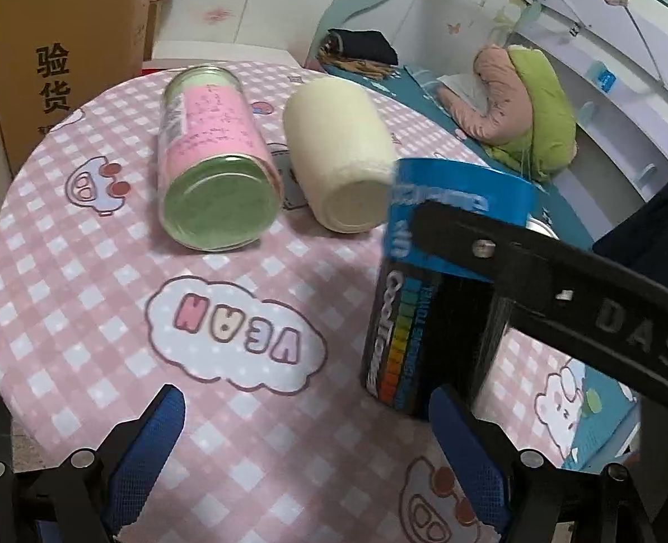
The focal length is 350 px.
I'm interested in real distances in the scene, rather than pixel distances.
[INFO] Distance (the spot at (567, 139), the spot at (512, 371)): 1.59 m
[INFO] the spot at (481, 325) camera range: 0.13 m
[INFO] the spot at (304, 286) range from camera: 0.21 m
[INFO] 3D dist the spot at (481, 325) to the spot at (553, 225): 1.39 m
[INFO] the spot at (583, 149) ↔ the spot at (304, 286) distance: 1.89 m
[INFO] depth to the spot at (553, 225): 1.21 m
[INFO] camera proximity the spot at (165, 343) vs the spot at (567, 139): the spot at (165, 343)
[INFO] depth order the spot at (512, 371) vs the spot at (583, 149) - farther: the spot at (583, 149)
